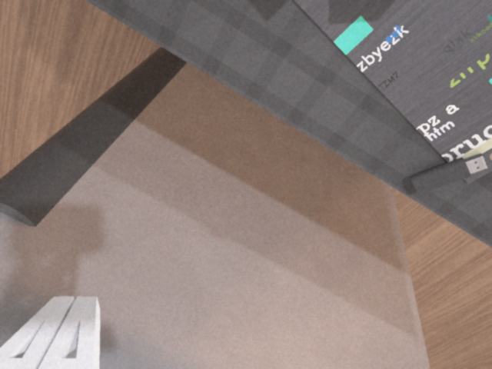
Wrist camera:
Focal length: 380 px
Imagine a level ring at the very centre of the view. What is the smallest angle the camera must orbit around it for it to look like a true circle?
38°
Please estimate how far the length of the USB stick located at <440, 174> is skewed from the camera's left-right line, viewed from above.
34°
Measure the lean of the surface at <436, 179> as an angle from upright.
90°
